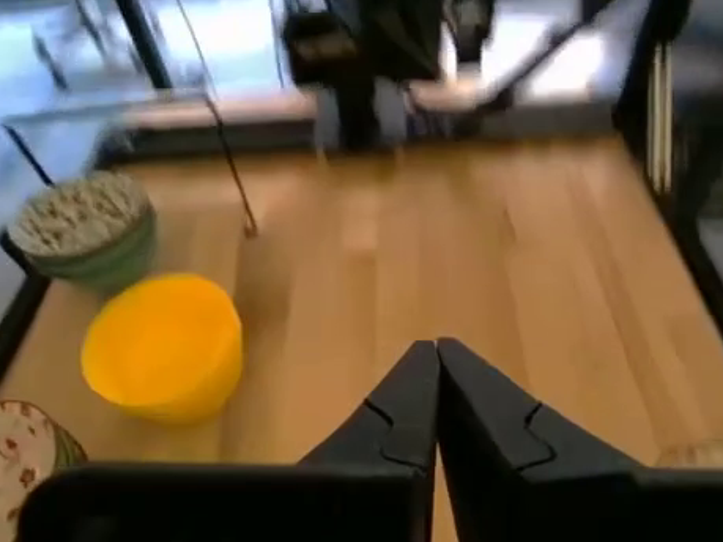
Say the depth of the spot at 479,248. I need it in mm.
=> 608 millimetres.
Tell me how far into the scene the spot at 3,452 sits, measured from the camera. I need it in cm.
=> 33.6 centimetres.
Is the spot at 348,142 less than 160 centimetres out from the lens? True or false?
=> True.
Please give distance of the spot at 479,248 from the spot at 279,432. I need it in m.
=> 0.312 metres.
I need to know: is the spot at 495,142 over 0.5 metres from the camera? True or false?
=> True.
